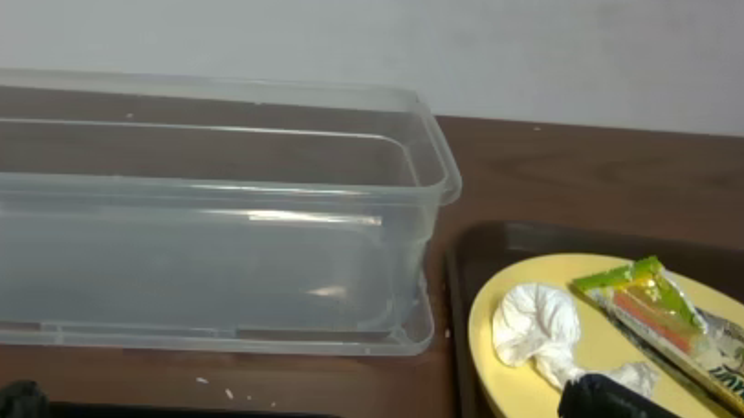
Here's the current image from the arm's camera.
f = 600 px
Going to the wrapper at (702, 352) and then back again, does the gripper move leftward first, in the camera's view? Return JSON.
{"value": "no"}
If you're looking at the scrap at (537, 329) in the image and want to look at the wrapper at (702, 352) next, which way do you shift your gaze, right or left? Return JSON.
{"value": "right"}
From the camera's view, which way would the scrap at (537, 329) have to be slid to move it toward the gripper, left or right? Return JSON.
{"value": "left"}
